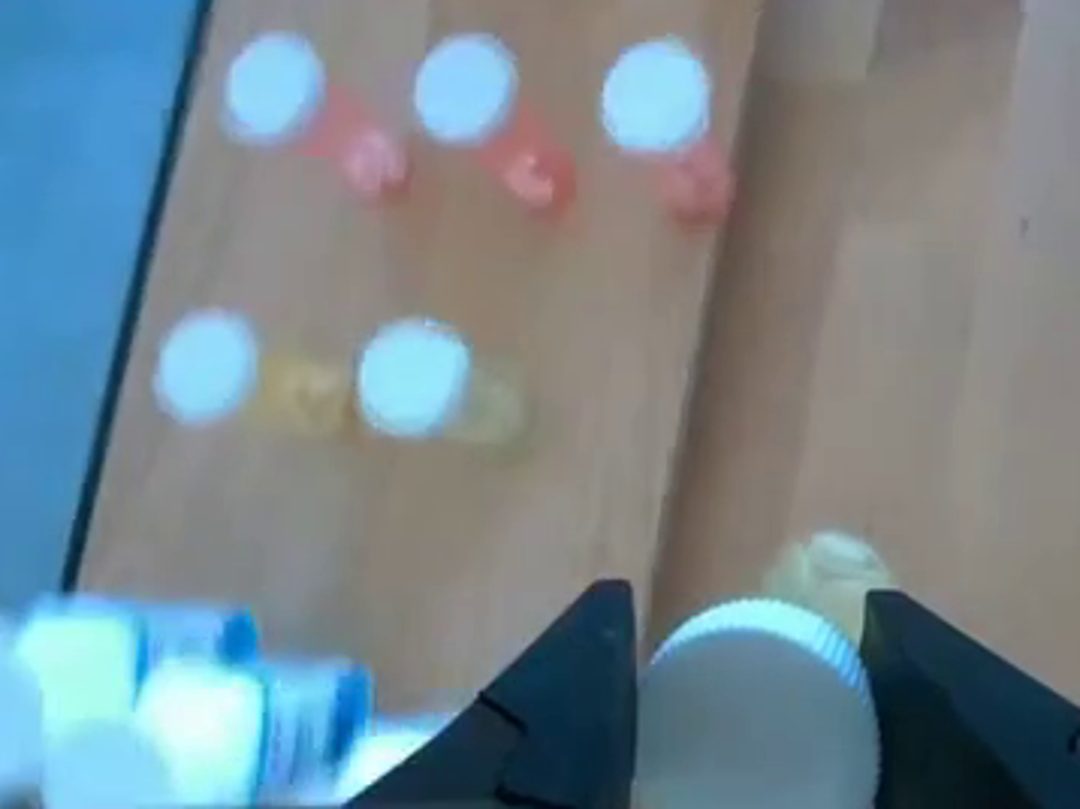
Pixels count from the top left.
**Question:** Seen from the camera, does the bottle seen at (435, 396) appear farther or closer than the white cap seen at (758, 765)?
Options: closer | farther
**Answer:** farther

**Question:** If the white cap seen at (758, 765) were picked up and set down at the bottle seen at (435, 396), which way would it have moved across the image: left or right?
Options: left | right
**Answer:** left

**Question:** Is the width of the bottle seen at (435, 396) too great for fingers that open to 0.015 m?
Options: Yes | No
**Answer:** Yes

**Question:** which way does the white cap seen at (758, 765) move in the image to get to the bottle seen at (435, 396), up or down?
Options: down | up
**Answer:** up

